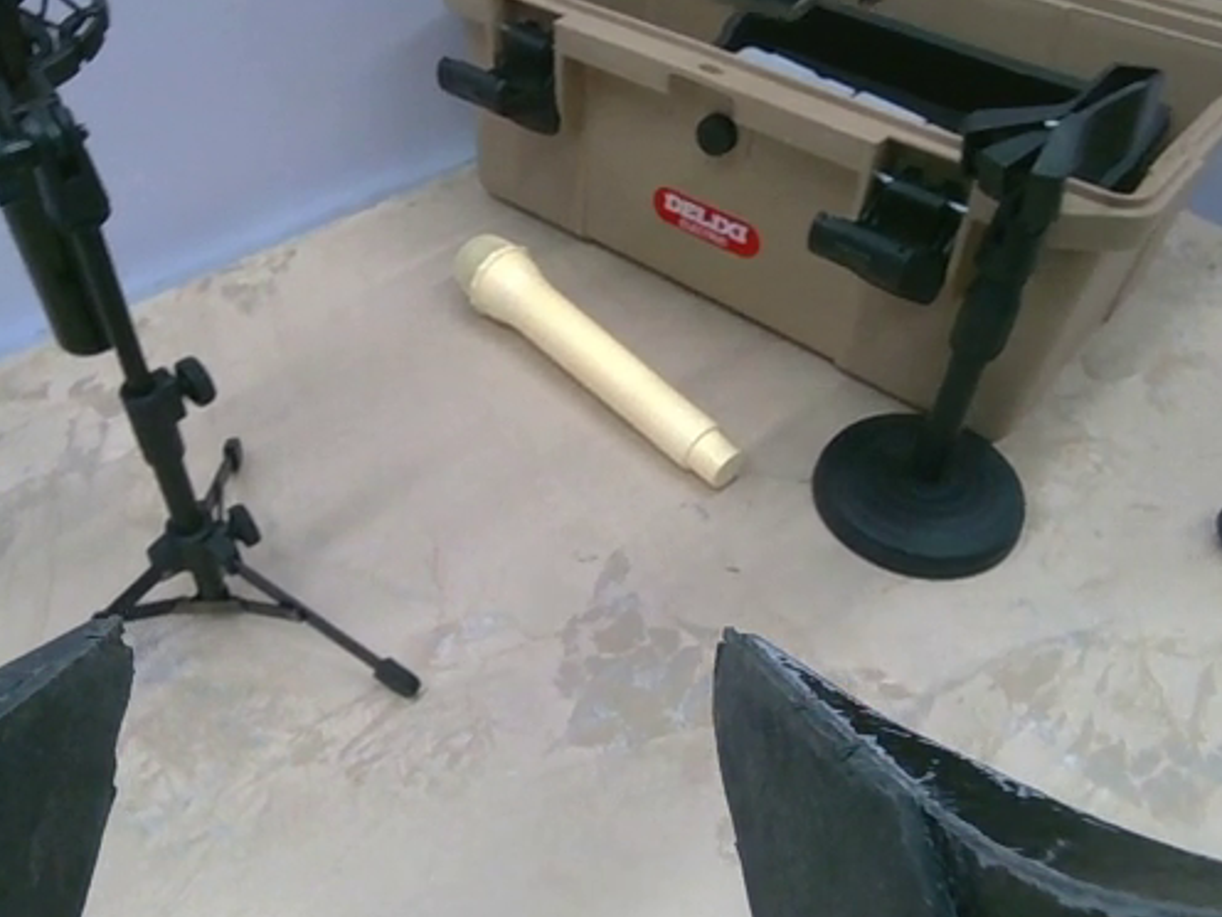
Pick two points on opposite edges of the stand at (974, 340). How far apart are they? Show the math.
Actual span ≈ 23.2 cm
Endpoints: (894, 570), (1056, 107)
Apparent span = √((1056 - 894)² + (570 - 107)²) = 491 px
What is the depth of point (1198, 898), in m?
0.061
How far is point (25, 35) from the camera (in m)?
0.377
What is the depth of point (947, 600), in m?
0.532
